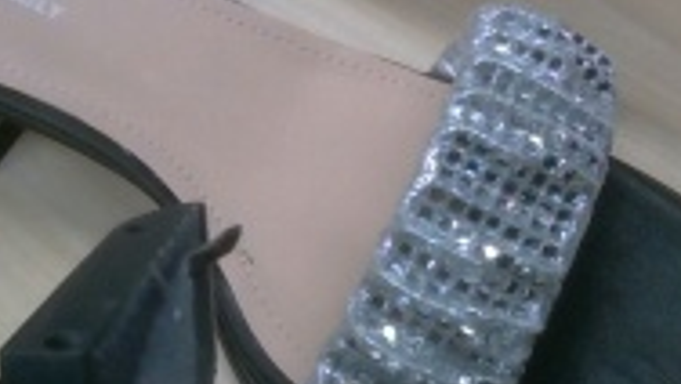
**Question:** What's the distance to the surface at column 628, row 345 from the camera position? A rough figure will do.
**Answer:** Looking through the camera, the surface at column 628, row 345 is about 14 cm away.

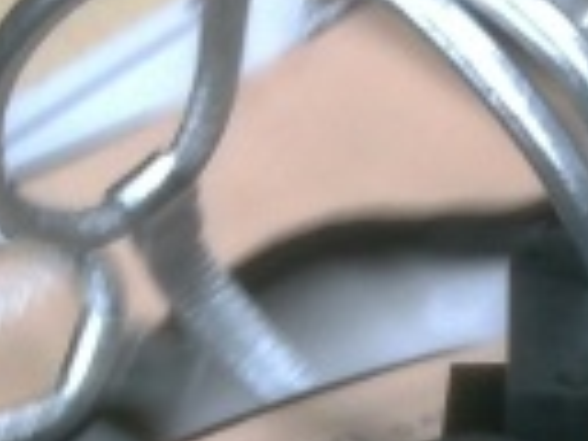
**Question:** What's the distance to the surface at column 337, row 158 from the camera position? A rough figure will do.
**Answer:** Looking through the camera, the surface at column 337, row 158 is about 24 cm away.

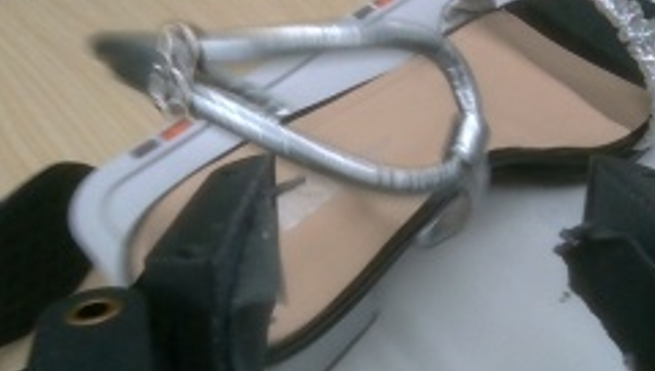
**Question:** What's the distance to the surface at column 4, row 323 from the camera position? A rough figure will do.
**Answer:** Looking through the camera, the surface at column 4, row 323 is about 34 cm away.

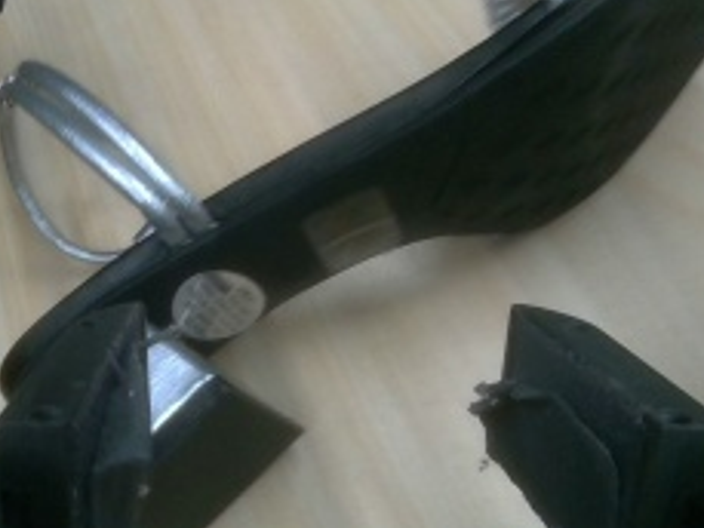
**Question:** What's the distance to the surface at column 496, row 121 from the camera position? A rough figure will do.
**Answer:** Looking through the camera, the surface at column 496, row 121 is about 15 cm away.

